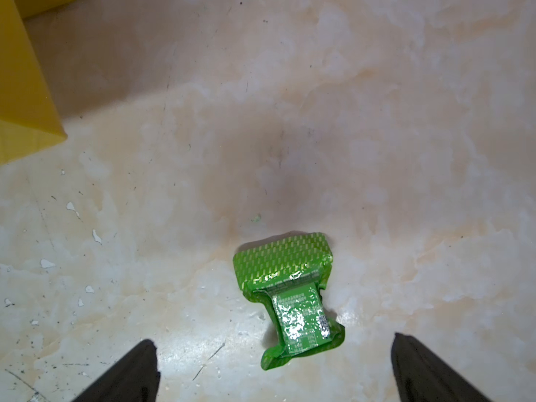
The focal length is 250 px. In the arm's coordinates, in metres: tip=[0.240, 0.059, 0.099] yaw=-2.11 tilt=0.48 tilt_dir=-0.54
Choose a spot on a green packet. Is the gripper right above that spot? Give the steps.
Green packet: pixel (283, 270)
Spot straight below the gripper: (277, 291)
Gap right in the image ≈ 0.004 m
Gap up in the image ≈ 0.013 m
Image right, in the arm's axes = (cos(yaw), sin(yaw)) = (cos(-2.11), sin(-2.11)) = (-0.513, -0.858)
Image up, in the arm's axes = (-sin(yaw), cos(yaw)) = (0.858, -0.513)
Move = gap right × image right + gap up × image up = 0.004 × (-0.513, -0.858) + 0.013 × (0.858, -0.513) = (0.009, -0.010) m
Target = tip + move = (0.240, 0.059) + (0.009, -0.010) = (0.249, 0.049) m
Distance to move = √(0.009² + (-0.010)²) = 0.013 m
Lined up (within 0.02 m)? 0.013 < 0.02, so yes
